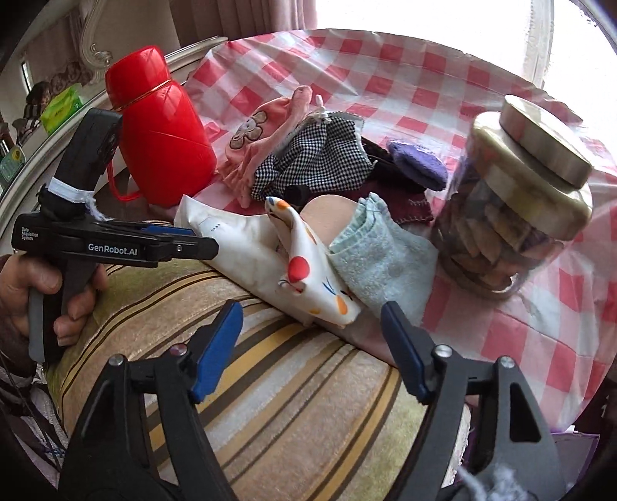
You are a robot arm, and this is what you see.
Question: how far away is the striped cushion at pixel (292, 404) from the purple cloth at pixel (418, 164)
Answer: ~0.224 metres

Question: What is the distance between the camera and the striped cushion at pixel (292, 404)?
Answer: ~0.110 metres

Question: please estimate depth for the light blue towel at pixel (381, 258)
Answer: ~0.175 metres

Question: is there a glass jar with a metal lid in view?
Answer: yes, there's a glass jar with a metal lid on the right.

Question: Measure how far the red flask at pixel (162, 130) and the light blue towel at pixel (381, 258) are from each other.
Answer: ~0.284 metres

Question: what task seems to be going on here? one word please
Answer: tidying

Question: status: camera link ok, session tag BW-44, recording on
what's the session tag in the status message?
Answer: the session tag is BW-44.

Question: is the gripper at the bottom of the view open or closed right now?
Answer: it's open, with its jaws spread apart.

